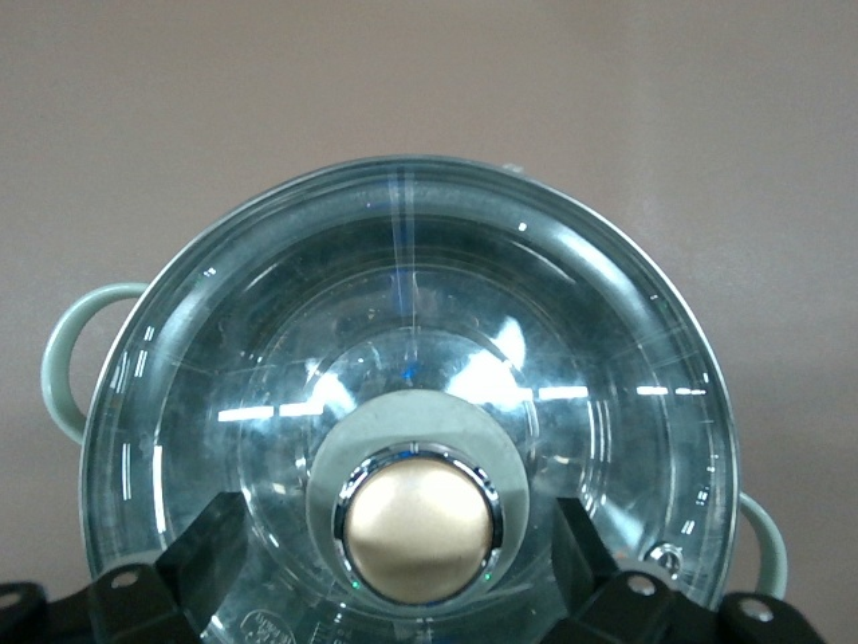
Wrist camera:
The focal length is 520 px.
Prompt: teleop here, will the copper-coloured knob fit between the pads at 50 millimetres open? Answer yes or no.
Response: Yes.

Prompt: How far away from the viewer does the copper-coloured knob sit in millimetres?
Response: 126

